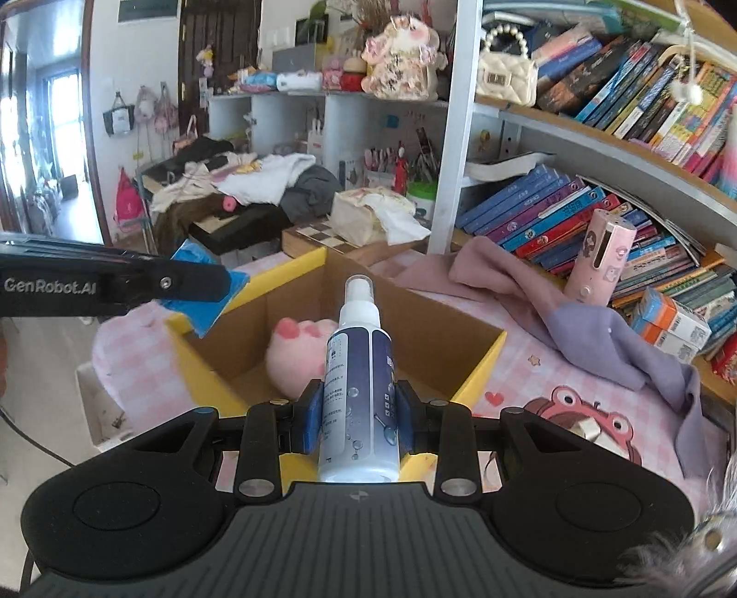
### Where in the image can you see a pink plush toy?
column 300, row 354

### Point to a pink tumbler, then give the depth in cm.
column 599, row 258, 43 cm

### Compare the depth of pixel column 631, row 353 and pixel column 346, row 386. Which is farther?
Pixel column 631, row 353.

